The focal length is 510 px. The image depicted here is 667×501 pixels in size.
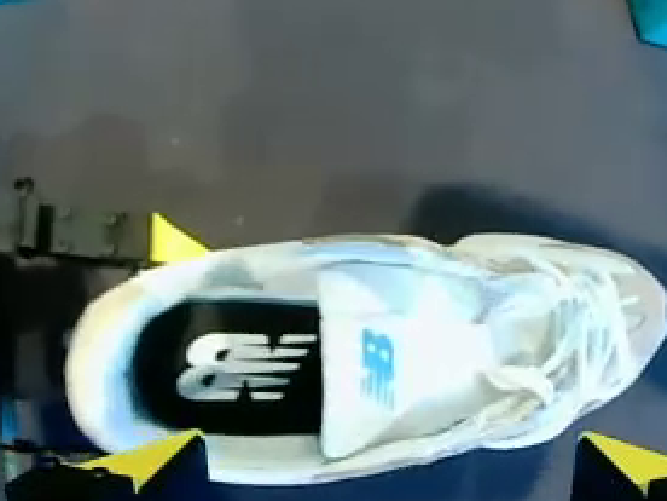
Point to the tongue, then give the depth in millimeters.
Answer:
[373,364], 155 millimeters

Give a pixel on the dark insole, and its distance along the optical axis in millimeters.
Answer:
(228, 369), 210 millimeters

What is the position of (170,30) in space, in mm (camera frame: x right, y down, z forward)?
(-97, -126, 266)

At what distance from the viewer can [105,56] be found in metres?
0.259

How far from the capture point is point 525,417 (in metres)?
0.179

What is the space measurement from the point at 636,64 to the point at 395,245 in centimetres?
28.3

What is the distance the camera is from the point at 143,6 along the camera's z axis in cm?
26.5

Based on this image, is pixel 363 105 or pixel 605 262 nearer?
pixel 605 262

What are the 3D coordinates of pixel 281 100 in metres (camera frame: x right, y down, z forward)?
(-0.030, -0.082, 0.270)

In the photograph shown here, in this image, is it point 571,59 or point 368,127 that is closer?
point 368,127

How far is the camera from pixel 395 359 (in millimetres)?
159

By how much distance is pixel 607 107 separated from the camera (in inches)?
11.91

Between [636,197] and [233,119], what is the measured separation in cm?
26.2

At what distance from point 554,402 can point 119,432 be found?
161 millimetres

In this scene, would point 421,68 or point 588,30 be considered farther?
point 588,30

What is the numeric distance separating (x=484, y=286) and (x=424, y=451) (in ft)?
0.205

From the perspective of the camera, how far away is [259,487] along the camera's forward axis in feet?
0.806

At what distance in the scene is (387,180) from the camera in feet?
0.899

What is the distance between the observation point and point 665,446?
283 millimetres
